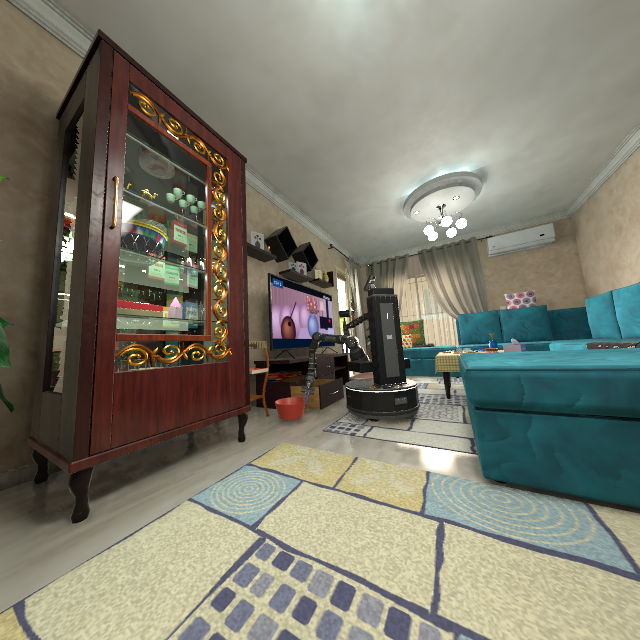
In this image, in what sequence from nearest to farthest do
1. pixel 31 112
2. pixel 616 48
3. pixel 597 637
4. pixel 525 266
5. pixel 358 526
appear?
pixel 597 637 → pixel 358 526 → pixel 31 112 → pixel 616 48 → pixel 525 266

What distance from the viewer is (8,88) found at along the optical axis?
48.30 inches

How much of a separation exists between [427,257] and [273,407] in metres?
4.50

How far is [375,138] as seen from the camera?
2368 mm

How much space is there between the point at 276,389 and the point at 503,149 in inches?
145.79

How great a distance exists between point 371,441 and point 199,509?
3.031 feet

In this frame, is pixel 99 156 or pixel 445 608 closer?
pixel 445 608

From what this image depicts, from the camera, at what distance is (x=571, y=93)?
2.04 m

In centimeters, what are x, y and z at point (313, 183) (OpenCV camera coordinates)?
(-8.5, -179.1, 296.3)

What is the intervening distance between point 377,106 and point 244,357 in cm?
247.9

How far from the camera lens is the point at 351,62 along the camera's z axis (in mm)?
1720

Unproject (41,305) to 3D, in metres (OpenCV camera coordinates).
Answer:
(-1.531, -0.080, 1.241)

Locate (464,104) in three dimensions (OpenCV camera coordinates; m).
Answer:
(1.330, -1.984, 2.078)

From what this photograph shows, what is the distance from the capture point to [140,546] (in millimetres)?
699

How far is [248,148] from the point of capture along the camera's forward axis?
2396 millimetres

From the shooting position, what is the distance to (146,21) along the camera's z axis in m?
1.45

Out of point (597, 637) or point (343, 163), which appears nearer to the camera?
point (597, 637)

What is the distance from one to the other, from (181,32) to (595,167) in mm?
4790

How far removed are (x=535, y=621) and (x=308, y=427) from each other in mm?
1335

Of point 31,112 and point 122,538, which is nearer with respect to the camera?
point 122,538

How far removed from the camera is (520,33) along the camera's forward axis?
1.61m

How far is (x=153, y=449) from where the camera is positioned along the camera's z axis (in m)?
1.44

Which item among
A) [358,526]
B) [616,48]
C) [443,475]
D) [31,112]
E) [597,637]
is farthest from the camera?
[616,48]
